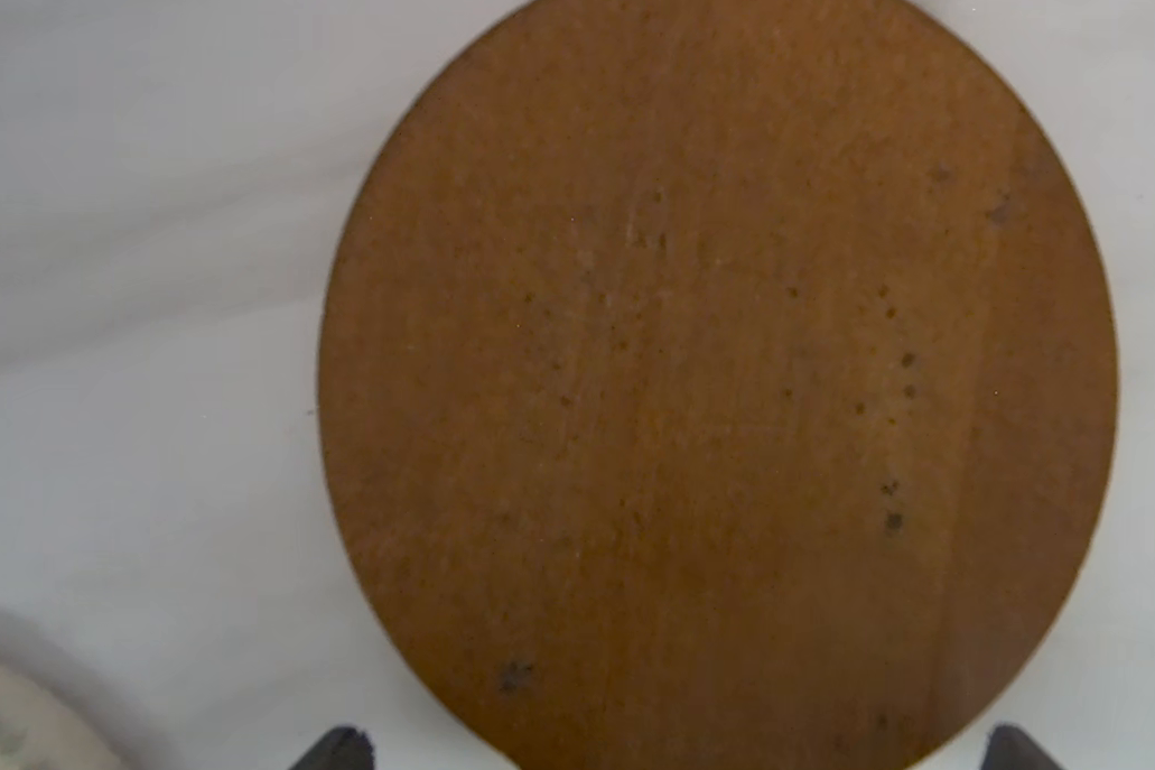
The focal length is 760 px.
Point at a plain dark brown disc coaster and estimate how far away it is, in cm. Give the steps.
Location: (722, 319)
Edge pixels: (319, 388), (1116, 388)
Apparent span = 1116 - 319 = 797 px
Physical span ≈ 10.6 cm
Depth = focal length × physical span / apparent span = 760 × 10.6 / 797 = 10.1 cm
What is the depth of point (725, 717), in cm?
10.0
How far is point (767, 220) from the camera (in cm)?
9.9
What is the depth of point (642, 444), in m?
0.099
